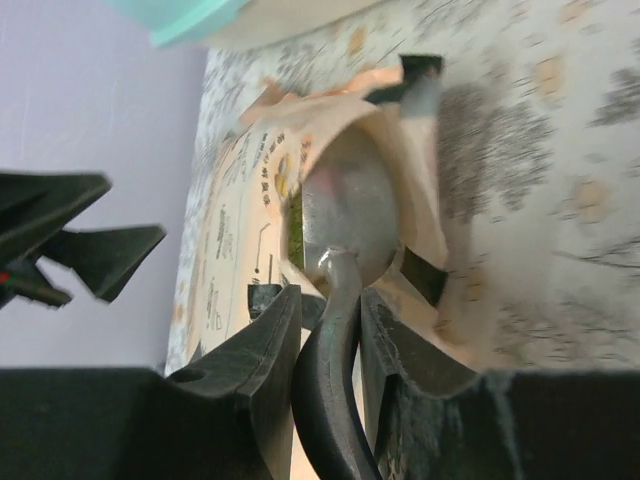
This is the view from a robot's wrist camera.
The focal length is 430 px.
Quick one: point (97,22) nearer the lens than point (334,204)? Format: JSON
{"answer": false}
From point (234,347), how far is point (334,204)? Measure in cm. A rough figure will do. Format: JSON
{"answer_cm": 8}
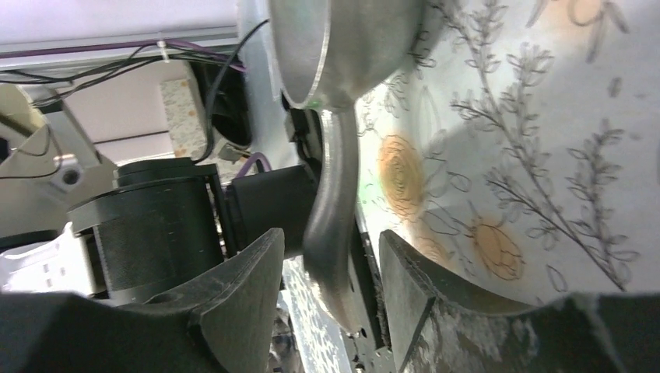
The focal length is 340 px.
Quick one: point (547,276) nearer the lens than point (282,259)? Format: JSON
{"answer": true}
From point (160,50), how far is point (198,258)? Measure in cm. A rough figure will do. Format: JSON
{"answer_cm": 41}
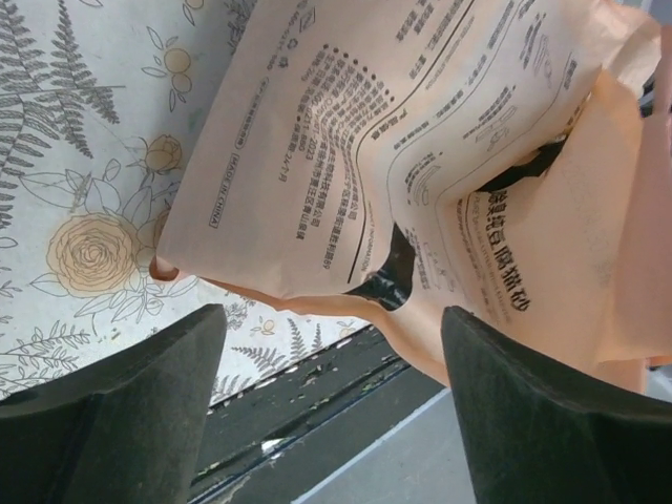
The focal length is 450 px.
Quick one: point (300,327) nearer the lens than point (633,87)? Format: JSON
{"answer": false}
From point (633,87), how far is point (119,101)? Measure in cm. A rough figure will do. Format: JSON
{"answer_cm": 24}
